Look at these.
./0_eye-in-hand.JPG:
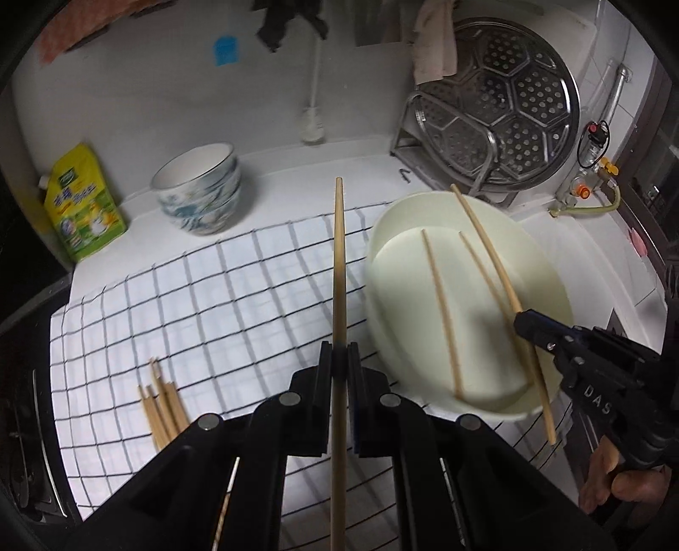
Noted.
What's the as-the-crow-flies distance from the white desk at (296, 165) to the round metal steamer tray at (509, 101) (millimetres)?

387

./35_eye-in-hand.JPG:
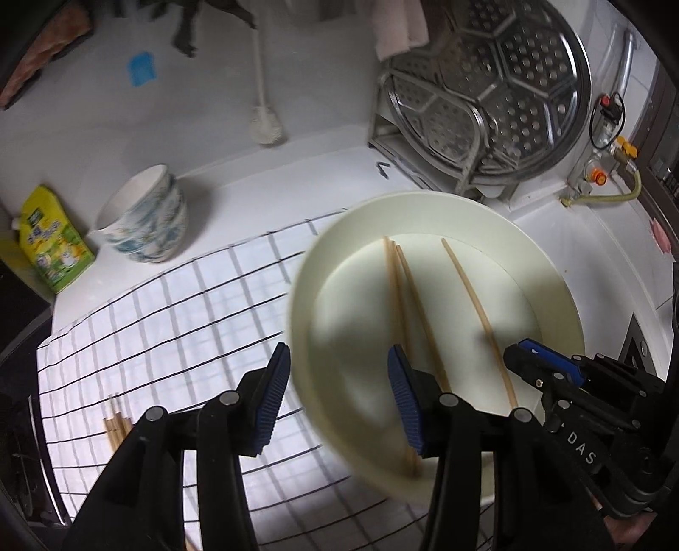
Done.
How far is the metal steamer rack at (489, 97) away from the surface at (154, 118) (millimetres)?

430

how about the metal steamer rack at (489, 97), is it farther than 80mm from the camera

yes

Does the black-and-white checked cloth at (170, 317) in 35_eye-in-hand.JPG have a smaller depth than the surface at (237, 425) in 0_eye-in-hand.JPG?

no

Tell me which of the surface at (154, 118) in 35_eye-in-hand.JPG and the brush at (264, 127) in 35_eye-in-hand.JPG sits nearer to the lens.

surface at (154, 118) in 35_eye-in-hand.JPG

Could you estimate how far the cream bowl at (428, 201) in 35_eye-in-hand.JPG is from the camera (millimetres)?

261

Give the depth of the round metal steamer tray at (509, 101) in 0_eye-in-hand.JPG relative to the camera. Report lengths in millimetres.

251

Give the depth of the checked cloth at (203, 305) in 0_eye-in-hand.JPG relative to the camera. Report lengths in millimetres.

274

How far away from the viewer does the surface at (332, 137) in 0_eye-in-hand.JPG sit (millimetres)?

434

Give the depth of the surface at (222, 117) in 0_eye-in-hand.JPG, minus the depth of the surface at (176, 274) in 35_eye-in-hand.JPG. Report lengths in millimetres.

46

